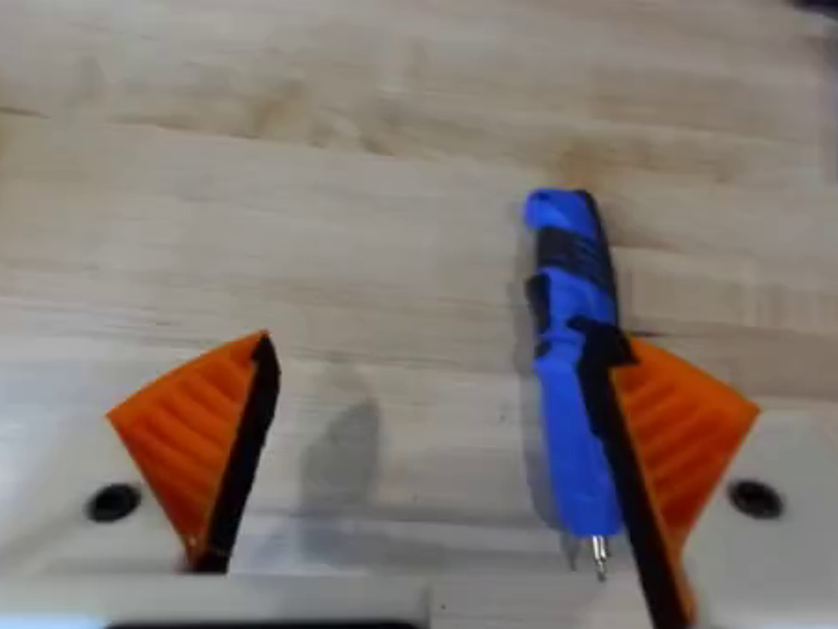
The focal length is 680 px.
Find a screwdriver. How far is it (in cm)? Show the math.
Location: (570, 286)
Edge pixels: (561, 189), (602, 578)
Span in the image = √((602 − 561)² + (578 − 189)²) = 391 px
Actual span ≈ 23.2 cm
Distance = focal length × actual span ÷ span in the image = 680 × 23.2 ÷ 391 = 40.3 cm
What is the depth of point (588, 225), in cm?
41.5
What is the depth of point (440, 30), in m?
0.484
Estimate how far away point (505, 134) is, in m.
0.465
